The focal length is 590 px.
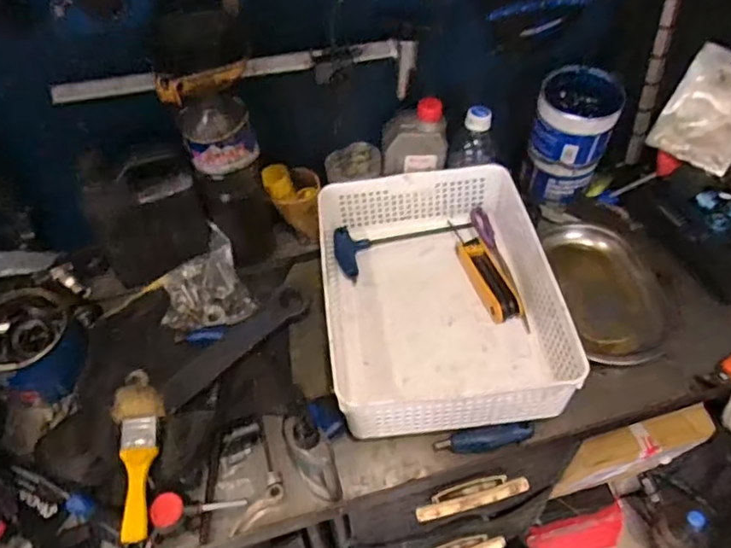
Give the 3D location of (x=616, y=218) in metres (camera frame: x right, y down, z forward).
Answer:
(0.355, -0.079, 0.830)

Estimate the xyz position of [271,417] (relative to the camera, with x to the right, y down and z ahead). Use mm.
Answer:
(-103, 157, 641)

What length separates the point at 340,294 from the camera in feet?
2.420

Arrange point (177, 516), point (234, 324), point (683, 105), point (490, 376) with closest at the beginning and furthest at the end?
point (177, 516)
point (490, 376)
point (234, 324)
point (683, 105)

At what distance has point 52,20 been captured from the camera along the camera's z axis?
54.8 cm

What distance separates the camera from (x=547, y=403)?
1.872 feet

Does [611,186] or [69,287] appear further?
[611,186]

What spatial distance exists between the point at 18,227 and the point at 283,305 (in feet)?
1.110

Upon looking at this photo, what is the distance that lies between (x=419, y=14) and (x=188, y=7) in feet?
0.820

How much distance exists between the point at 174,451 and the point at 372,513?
372 millimetres

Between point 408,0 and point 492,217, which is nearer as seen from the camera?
point 408,0

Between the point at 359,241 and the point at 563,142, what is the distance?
291mm

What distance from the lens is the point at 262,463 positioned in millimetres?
619

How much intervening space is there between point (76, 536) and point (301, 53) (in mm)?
549

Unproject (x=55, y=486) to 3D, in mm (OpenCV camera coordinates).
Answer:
(-311, 213, 590)

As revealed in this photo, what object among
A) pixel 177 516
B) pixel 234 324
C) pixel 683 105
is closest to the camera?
pixel 177 516

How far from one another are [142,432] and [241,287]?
229 millimetres

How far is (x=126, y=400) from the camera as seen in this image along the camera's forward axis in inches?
23.69

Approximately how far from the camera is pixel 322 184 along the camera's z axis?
2.575 feet

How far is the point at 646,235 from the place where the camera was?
0.813 metres

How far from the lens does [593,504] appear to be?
48.57 inches

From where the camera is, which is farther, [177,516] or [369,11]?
[369,11]

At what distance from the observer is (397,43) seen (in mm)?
675
